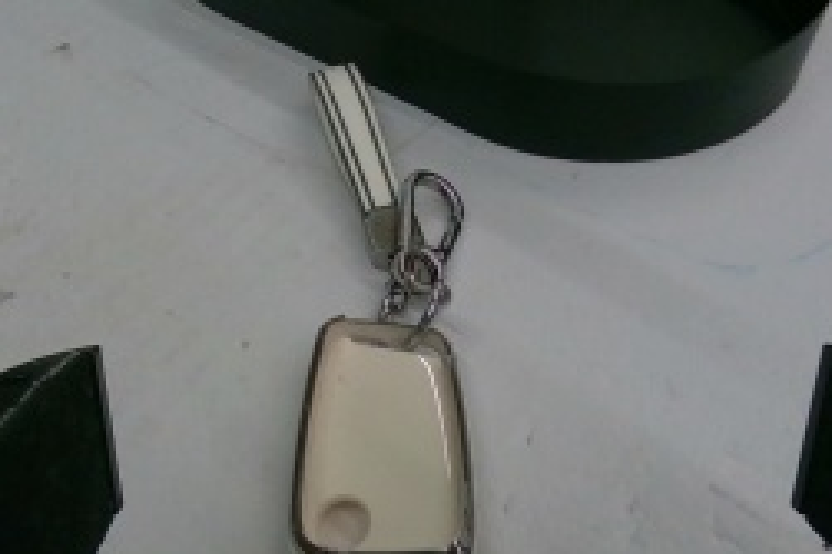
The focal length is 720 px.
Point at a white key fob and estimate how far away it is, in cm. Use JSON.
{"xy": [379, 502], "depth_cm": 16.1}
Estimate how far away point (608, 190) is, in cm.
22.8
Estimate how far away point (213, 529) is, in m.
0.170
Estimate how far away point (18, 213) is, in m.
0.245
